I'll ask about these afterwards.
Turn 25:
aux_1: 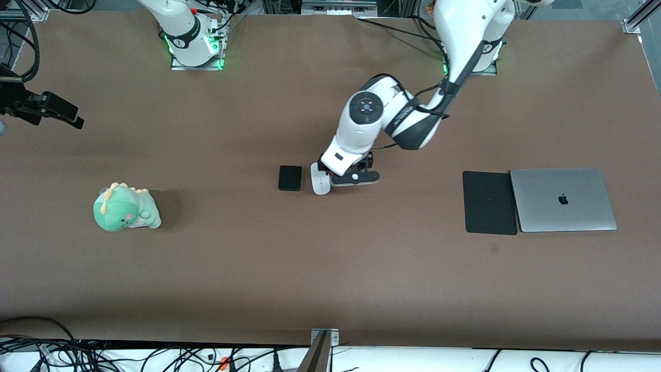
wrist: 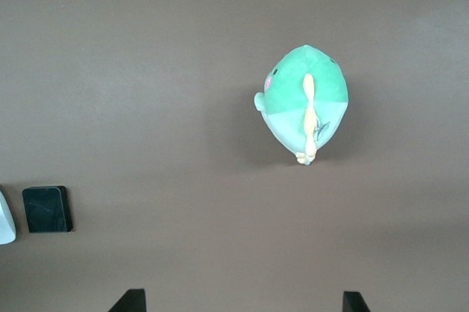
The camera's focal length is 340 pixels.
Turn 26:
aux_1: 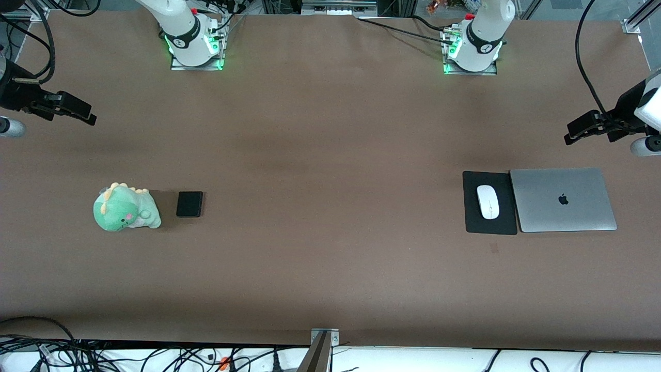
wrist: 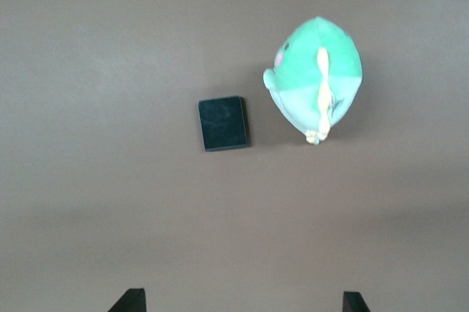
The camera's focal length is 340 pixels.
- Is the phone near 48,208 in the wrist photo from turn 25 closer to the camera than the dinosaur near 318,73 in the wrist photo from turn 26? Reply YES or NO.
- NO
